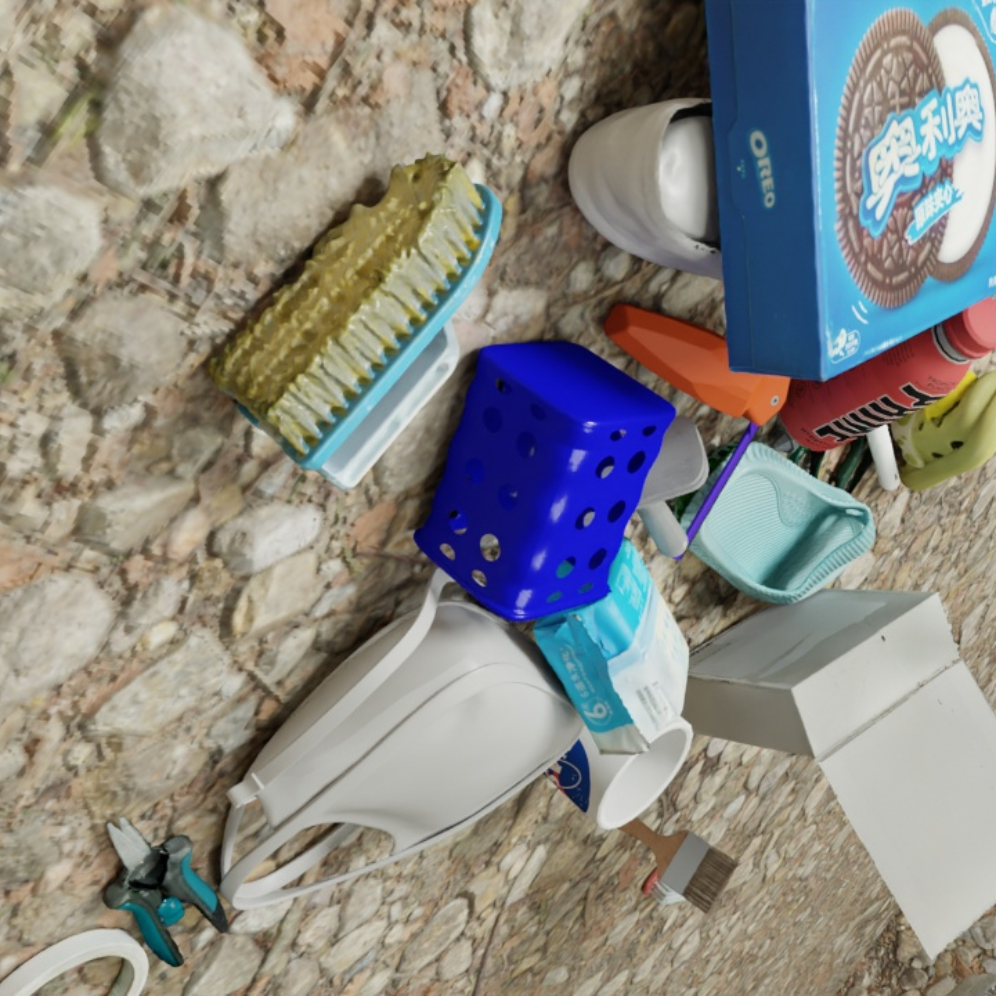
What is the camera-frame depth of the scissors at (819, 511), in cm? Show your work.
Opposite edges: (798, 446), (798, 601)
Real size across the line of sight ~ 12.9 cm
Size in pixels = 601 - 446 = 155 px
Focal length ~ 1270 px
Depth = focal length * real size / size in pixels = 1270 * 12.9 / 155 = 105.7 cm
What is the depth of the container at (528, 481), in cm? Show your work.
Opposite edges: (590, 350), (489, 611)
Real size across the line of sight ~ 14.3 cm
Size in pixels = sqrt((590 - 489)**2 + (611 - 350)**2) = 280 px
Depth = focal length * real size / size in pixels = 1270 * 14.3 / 280 = 64.9 cm
